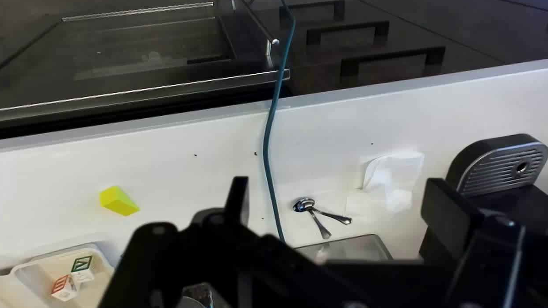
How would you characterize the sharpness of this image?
Somewhat soft, with limited fine detail
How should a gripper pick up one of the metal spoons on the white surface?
It should grasp a single spoon gently by its handle and lift it without dragging the other one.
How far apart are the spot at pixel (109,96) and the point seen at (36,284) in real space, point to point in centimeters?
37
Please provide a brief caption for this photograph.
Assorted small objects on a white surface
